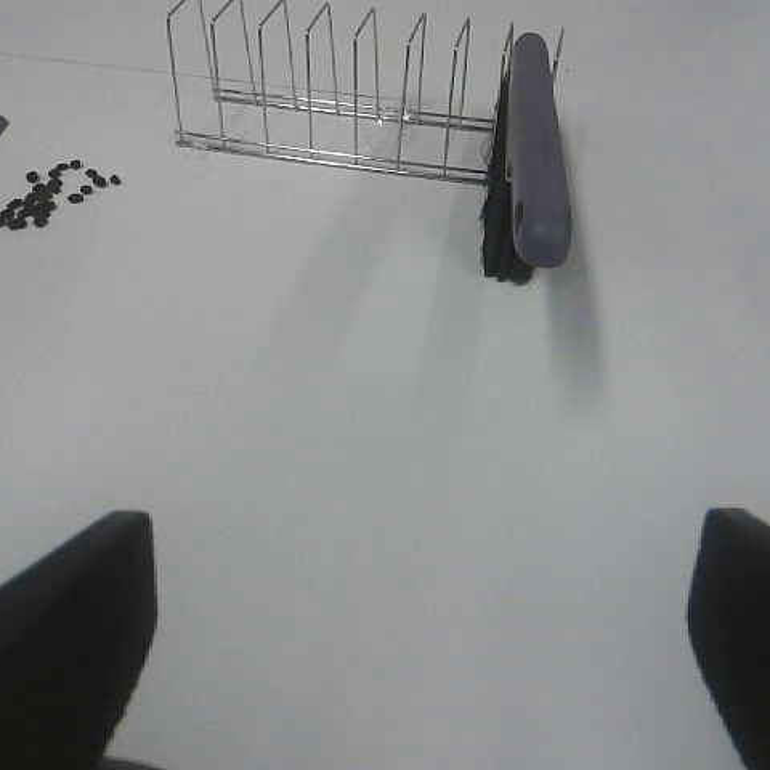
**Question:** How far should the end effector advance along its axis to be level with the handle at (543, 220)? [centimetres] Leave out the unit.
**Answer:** 27.7

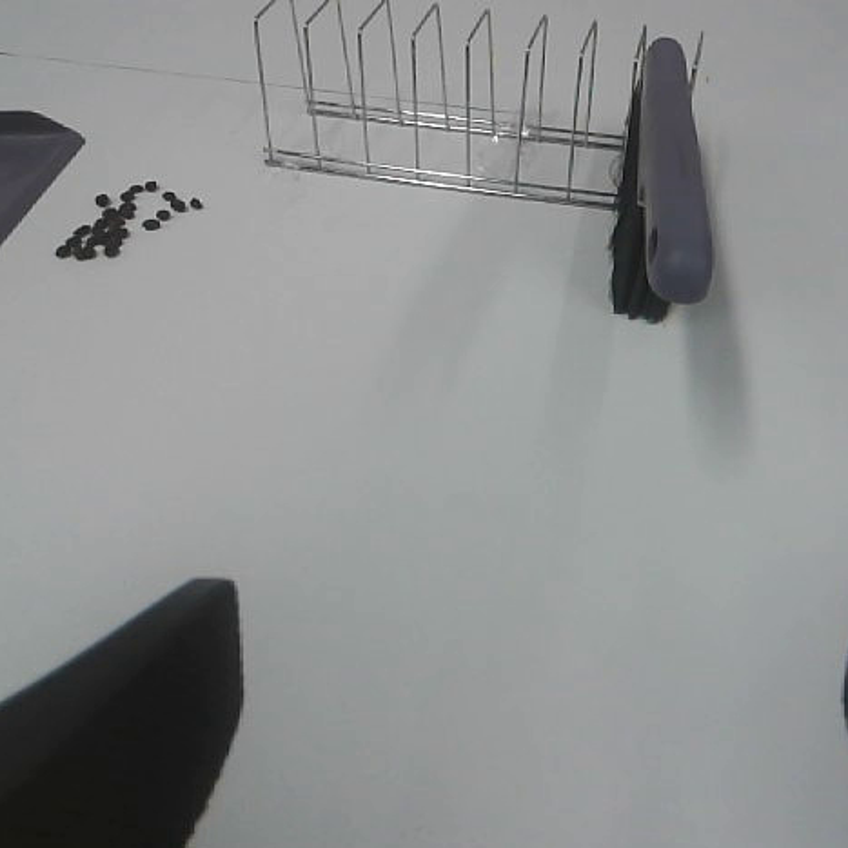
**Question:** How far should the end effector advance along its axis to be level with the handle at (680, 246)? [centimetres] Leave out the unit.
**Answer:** 28.0

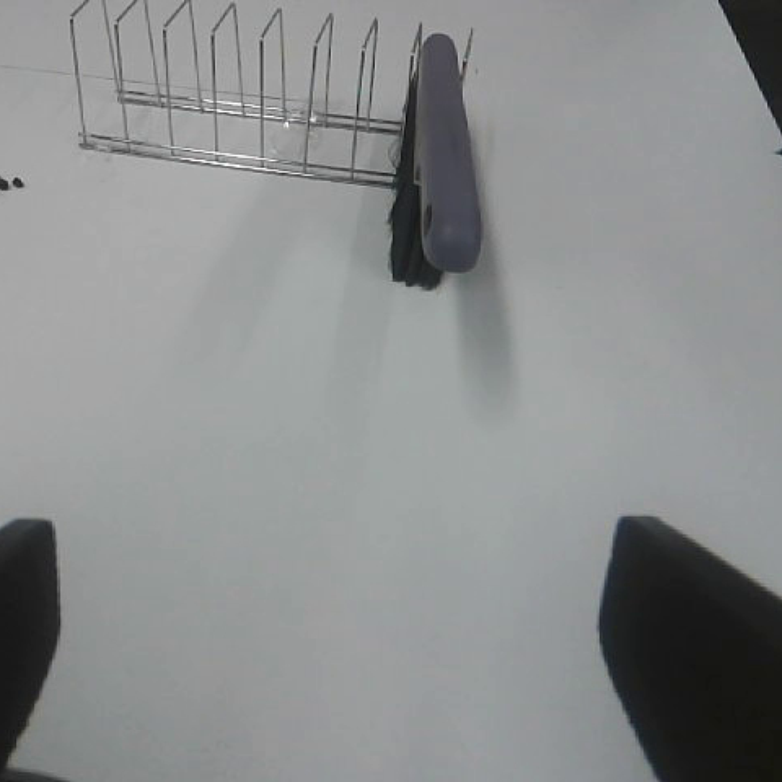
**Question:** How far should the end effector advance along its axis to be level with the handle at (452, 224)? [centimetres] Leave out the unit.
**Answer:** 27.8

